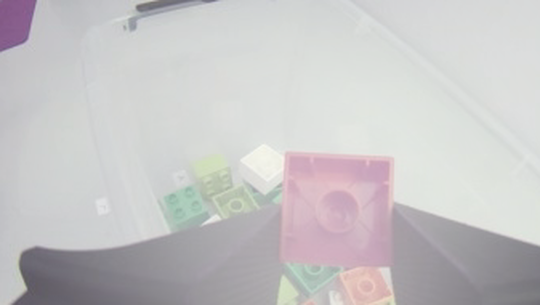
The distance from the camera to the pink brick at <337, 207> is 0.098 m.
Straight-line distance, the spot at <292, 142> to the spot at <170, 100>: 0.126 m.
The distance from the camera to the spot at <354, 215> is 0.096 m.
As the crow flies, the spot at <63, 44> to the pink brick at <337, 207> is 0.564 m.
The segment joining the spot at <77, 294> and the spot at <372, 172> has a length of 0.080 m.
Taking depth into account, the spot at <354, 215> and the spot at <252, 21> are 0.207 m apart.
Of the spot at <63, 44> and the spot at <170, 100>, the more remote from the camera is the spot at <63, 44>.
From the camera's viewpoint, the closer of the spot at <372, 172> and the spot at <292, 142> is the spot at <372, 172>.
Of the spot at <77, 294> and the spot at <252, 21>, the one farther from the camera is the spot at <252, 21>.
